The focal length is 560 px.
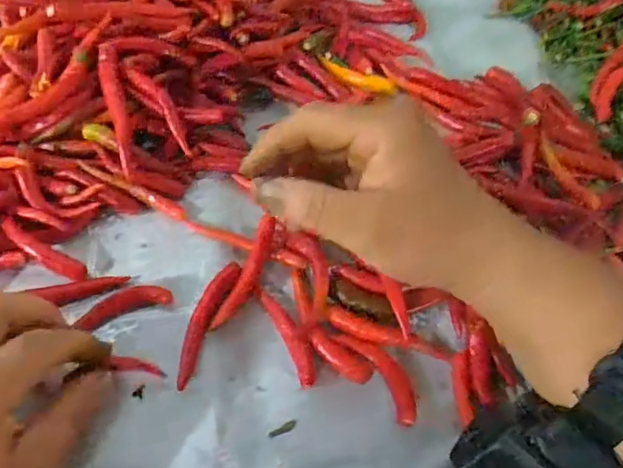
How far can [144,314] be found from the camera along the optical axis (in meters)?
0.294

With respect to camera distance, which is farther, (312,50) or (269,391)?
(312,50)

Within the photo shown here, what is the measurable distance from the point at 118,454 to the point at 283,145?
0.163 meters

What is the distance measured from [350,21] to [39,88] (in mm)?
237

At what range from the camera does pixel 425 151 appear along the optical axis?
0.241 m

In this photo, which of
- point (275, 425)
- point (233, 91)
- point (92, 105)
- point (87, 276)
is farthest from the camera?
point (233, 91)

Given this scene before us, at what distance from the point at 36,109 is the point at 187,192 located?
4.01 inches

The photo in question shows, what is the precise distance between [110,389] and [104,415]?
1.2 centimetres

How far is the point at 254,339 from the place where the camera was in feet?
0.964

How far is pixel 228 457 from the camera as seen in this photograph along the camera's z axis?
10.16 inches

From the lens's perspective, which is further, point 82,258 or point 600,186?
point 600,186

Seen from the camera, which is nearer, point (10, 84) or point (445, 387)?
point (445, 387)

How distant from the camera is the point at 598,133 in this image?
0.382 meters

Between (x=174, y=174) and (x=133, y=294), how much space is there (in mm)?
83

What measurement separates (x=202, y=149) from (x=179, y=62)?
0.060 m

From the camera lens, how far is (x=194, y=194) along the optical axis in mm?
341

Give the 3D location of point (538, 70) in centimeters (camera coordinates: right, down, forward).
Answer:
(16.8, -12.1, 42.3)

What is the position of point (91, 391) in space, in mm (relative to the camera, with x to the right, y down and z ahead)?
(-102, 73, 253)

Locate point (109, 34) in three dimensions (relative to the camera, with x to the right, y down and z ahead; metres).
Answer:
(-0.128, -0.126, 0.346)

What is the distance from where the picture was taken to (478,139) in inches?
14.72

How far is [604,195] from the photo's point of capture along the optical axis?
13.65 inches

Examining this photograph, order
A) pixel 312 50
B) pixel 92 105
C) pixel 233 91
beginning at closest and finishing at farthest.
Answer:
pixel 92 105 → pixel 233 91 → pixel 312 50

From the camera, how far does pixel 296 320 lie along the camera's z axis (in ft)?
0.975
